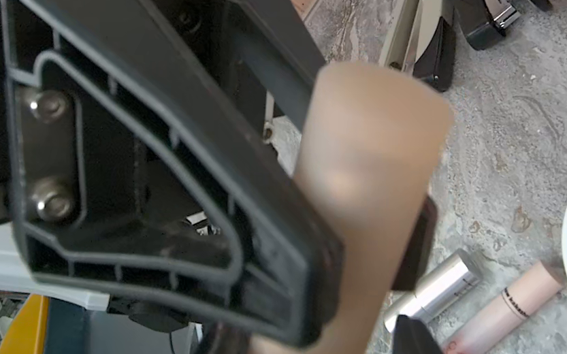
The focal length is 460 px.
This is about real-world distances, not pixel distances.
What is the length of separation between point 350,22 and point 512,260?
32.6 cm

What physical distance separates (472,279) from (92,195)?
287mm

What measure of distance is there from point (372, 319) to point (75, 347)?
76.4 cm

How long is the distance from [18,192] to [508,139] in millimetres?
321

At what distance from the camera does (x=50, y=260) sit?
0.107 m

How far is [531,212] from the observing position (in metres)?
0.306

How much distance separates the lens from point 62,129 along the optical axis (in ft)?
0.332

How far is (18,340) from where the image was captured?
78.1 centimetres

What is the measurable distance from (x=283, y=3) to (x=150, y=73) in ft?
0.181

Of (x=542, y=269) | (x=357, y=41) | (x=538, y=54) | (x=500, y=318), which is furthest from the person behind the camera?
(x=357, y=41)

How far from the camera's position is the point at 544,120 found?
0.312 m

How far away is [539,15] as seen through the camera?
1.097 ft

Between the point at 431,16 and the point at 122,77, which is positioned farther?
the point at 431,16

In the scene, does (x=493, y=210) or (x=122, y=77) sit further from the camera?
(x=493, y=210)

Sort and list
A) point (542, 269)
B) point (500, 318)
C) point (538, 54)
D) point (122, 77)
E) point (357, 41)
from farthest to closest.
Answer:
point (357, 41) → point (538, 54) → point (500, 318) → point (542, 269) → point (122, 77)

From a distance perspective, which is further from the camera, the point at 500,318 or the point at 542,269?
the point at 500,318

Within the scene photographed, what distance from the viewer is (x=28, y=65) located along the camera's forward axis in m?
0.096

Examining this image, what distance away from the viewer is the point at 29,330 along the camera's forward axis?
77.8cm

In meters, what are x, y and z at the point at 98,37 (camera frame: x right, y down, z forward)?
(-0.033, -0.024, 0.083)

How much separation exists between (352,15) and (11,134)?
19.29 inches

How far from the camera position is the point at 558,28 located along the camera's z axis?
319mm

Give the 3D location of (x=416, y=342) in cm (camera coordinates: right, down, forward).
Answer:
(2.4, 2.7, 8.7)

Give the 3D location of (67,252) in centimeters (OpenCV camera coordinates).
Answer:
(-4.3, 1.3, 10.0)
